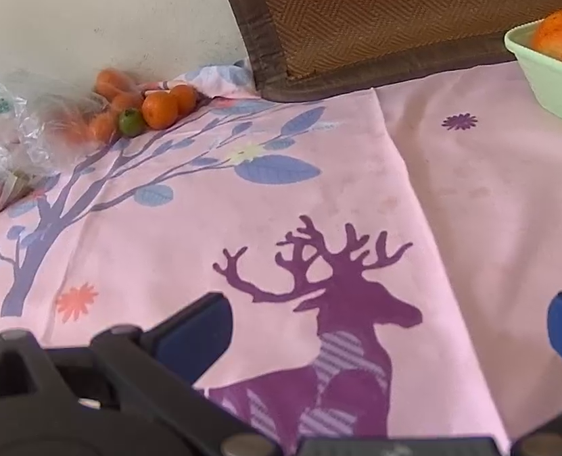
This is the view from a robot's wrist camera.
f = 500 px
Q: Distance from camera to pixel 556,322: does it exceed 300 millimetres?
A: no
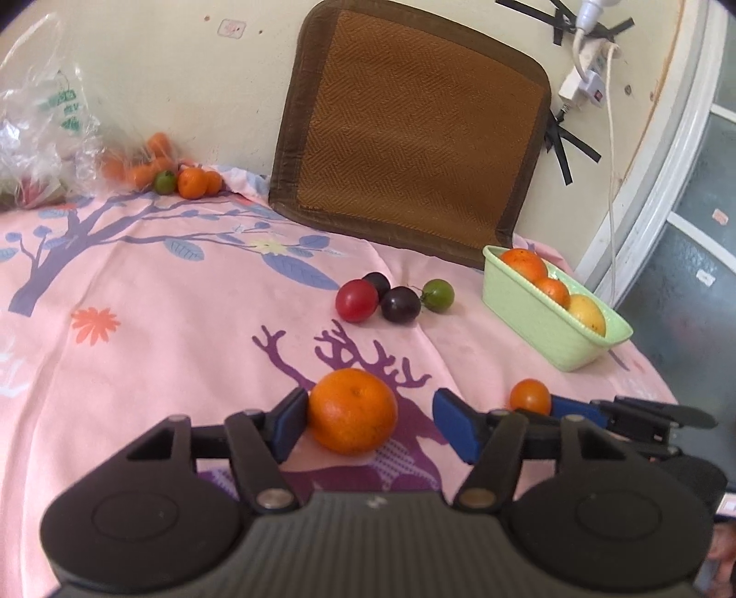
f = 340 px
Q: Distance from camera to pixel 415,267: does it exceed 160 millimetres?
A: yes
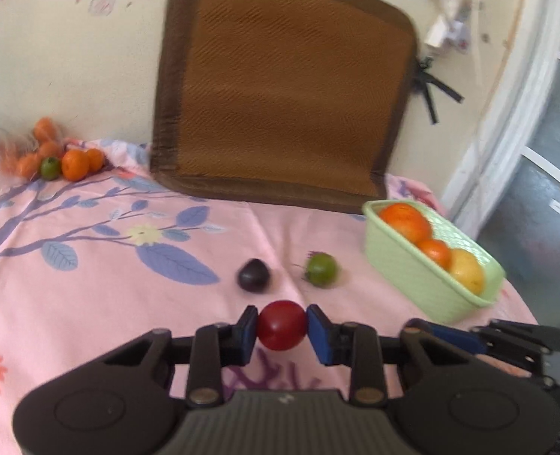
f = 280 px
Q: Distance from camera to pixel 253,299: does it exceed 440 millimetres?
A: no
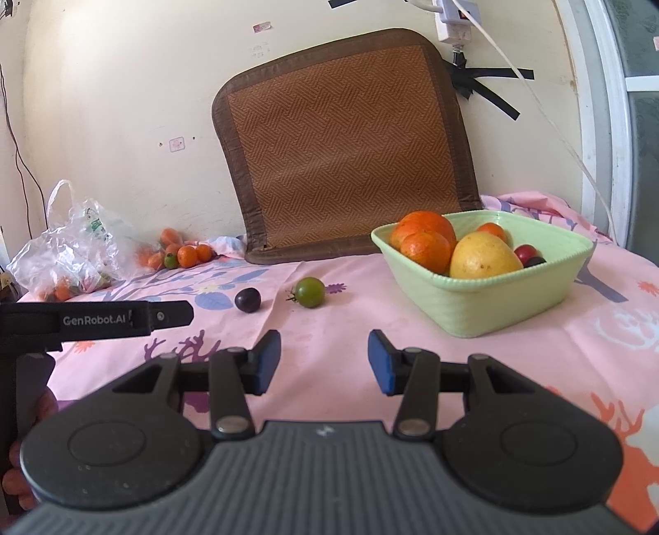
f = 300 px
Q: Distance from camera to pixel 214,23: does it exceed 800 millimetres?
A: no
